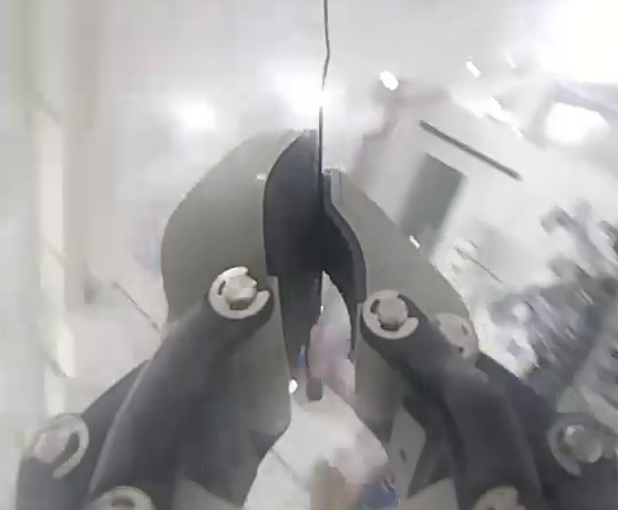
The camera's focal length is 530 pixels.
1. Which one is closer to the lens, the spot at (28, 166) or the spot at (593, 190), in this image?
the spot at (28, 166)
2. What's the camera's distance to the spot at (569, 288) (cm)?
399 cm
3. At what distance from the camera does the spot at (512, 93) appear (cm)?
655 cm
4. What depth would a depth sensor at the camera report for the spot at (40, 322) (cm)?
473 cm
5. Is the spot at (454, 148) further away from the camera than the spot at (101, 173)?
yes
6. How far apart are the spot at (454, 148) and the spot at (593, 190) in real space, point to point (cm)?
176 cm
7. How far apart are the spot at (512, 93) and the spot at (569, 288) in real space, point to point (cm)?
351 cm
